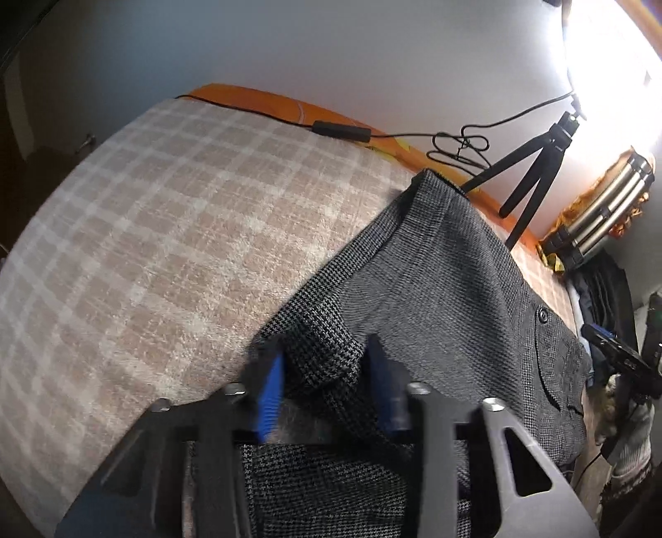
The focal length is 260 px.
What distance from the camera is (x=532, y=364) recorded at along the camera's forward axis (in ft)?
0.575

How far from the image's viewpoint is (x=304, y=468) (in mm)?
93

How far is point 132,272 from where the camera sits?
132 mm

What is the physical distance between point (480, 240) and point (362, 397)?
162mm

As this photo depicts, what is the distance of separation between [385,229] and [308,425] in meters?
0.154

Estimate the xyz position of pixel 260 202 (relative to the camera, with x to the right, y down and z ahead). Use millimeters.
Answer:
(-50, -54, 188)

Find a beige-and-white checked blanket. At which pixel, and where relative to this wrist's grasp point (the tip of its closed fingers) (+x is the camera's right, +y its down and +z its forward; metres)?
(174, 232), offset (-0.106, -0.063, 0.024)

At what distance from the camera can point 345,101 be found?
28.3 centimetres

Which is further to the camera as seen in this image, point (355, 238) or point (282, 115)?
point (282, 115)

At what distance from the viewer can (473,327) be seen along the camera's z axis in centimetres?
15.9

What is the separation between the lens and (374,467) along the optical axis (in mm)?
96

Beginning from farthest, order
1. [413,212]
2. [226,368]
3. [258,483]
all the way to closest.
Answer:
1. [413,212]
2. [226,368]
3. [258,483]

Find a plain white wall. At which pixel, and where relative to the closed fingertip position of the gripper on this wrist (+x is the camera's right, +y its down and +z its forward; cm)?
(331, 62), offset (0.7, -30.1, 11.2)

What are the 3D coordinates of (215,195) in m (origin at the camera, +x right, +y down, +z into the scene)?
(-0.087, -0.061, 0.180)

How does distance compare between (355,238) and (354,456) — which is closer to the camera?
(354,456)

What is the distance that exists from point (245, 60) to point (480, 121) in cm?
32.7

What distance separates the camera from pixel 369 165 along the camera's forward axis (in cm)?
25.5

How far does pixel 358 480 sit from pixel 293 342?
0.076m

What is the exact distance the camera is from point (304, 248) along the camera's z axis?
17.8 centimetres
